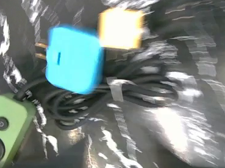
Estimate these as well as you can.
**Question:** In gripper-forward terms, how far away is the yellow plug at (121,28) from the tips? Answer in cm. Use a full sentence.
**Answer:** Measured along the approach axis, the fingertips are short of the yellow plug at (121,28) by 16.0 cm.

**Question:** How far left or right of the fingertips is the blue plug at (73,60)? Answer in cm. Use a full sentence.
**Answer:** The left/right displacement of the blue plug at (73,60) relative to the tool tip is 5.2 cm to the left.

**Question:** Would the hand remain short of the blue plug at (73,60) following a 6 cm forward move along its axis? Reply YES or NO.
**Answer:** YES

